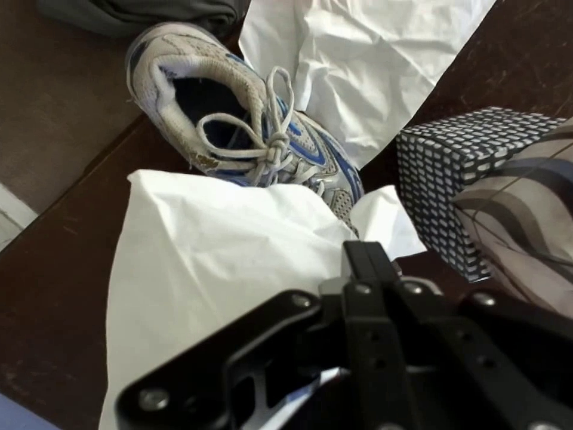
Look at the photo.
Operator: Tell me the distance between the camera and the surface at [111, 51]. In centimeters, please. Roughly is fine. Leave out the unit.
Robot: 108
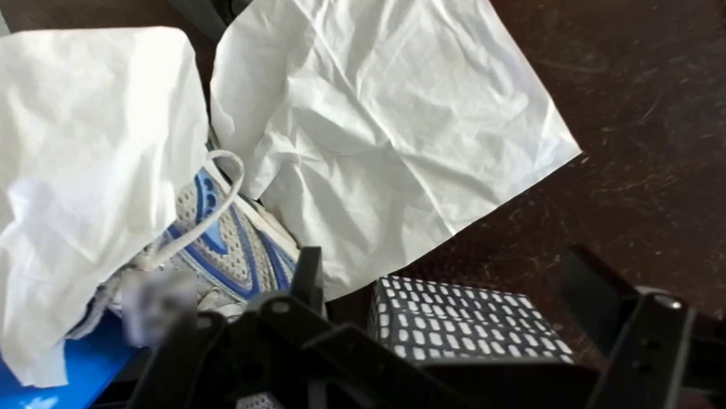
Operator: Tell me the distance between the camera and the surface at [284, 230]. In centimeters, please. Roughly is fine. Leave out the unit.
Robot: 30
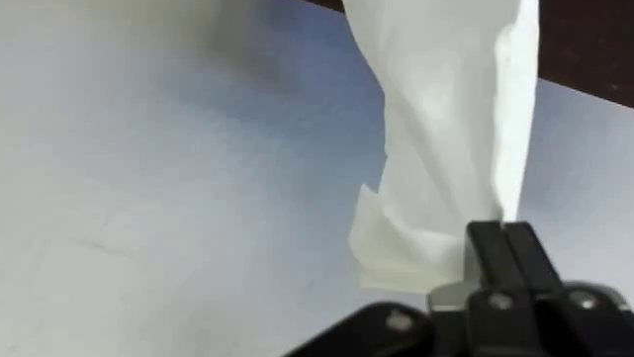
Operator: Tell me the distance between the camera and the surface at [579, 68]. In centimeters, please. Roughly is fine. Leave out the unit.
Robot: 65
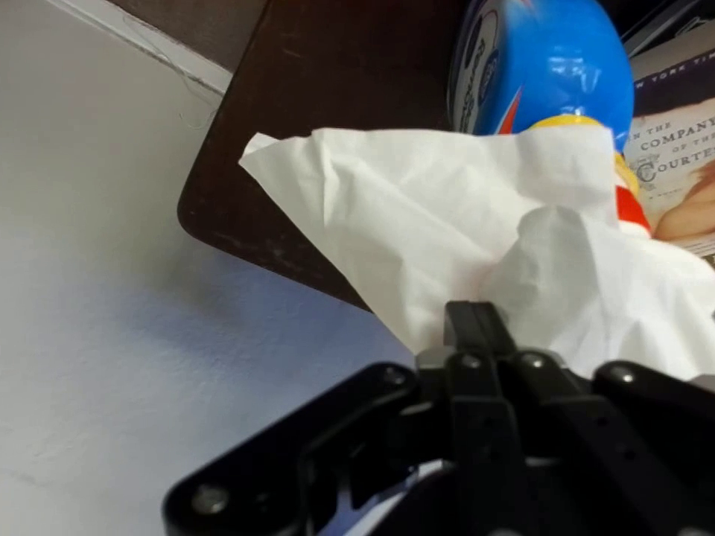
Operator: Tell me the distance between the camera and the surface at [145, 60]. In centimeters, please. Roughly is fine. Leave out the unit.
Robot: 111
